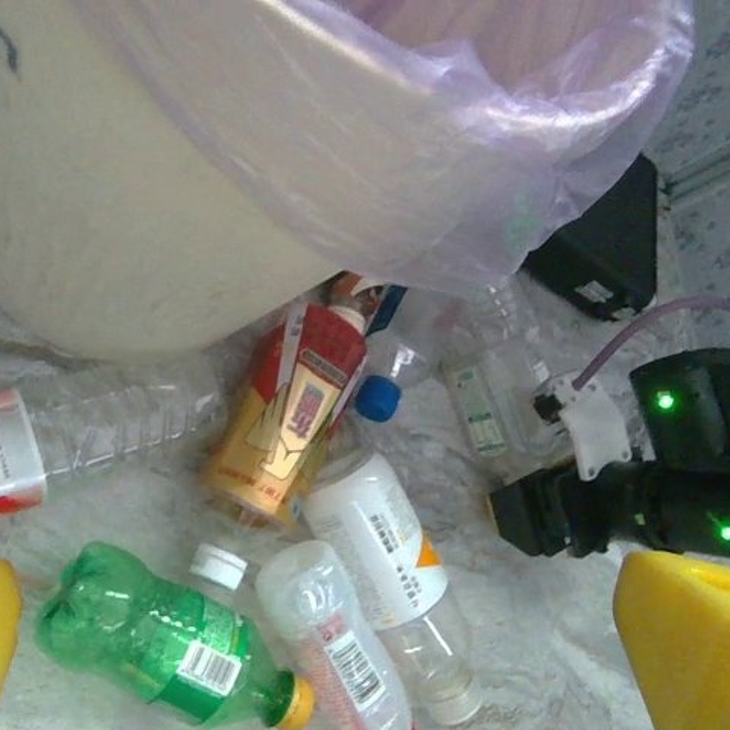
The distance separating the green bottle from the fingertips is 24.2 centimeters.
